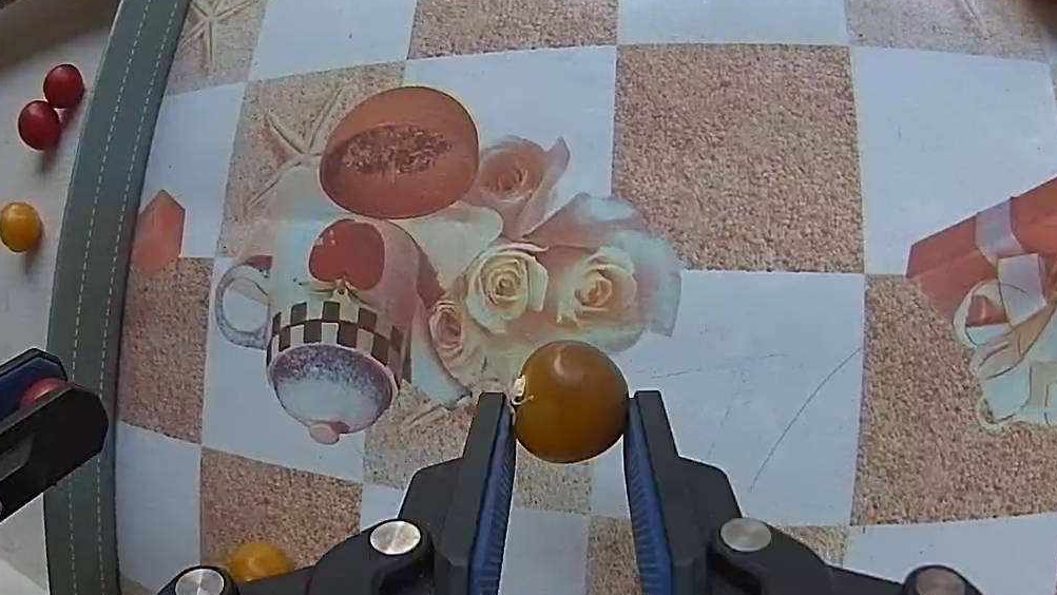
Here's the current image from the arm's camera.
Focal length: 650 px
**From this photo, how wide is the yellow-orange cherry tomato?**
2.0 cm.

